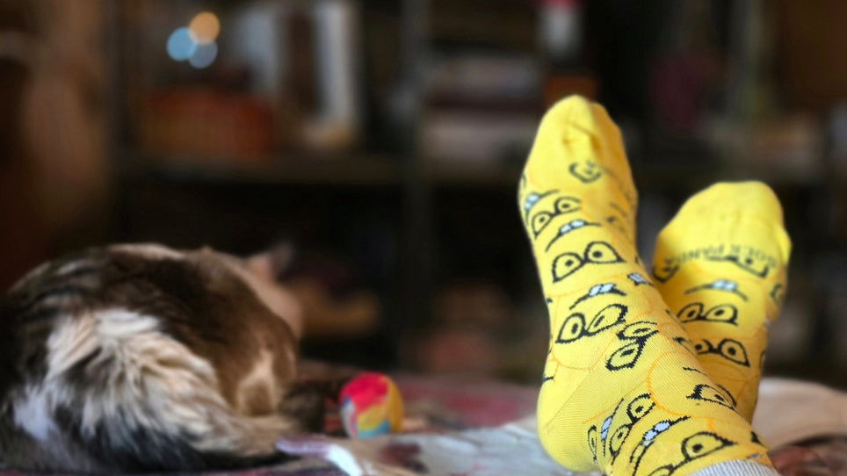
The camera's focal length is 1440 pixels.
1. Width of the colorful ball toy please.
45 millimetres
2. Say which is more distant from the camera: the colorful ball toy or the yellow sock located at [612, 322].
The colorful ball toy
